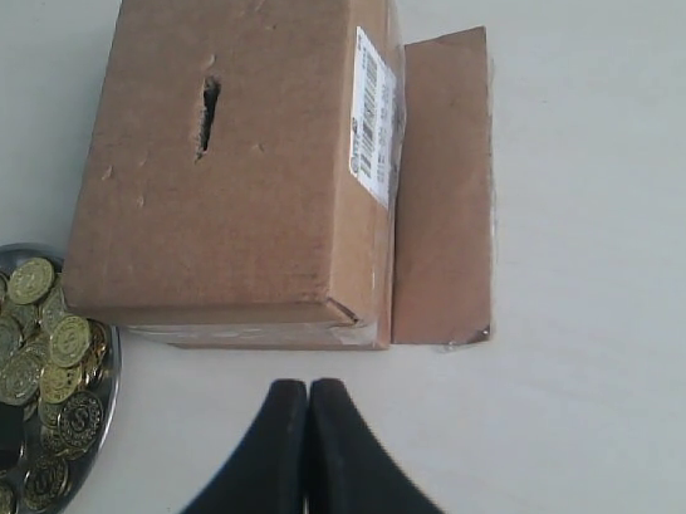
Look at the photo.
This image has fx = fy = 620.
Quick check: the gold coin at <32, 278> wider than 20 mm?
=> yes
